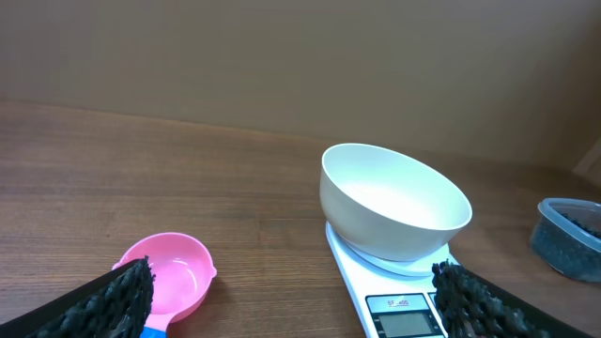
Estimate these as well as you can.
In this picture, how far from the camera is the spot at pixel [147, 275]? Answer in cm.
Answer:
It's about 9.4 centimeters away.
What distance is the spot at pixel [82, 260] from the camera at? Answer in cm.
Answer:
Estimated at 27.3 centimeters.
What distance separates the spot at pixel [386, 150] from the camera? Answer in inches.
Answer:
Around 15.9 inches.
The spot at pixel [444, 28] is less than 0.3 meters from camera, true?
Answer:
no
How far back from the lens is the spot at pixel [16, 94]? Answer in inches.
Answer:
Somewhere near 20.1 inches.
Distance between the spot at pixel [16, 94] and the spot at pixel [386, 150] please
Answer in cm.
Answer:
Somewhere around 61.1 centimeters.
